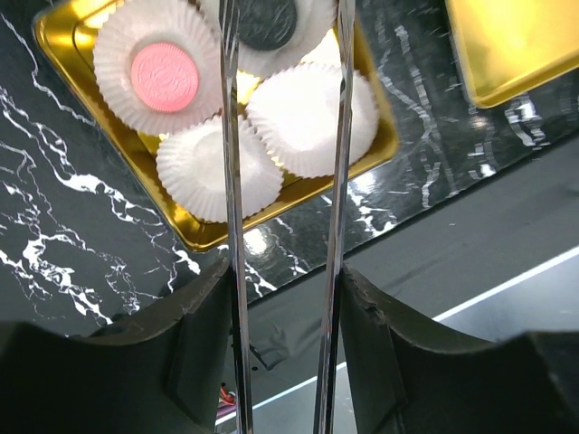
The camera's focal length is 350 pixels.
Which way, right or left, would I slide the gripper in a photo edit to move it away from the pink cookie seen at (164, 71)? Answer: Right
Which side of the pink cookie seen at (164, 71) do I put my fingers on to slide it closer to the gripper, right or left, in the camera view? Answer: Left
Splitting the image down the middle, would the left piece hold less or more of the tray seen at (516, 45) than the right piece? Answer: Less
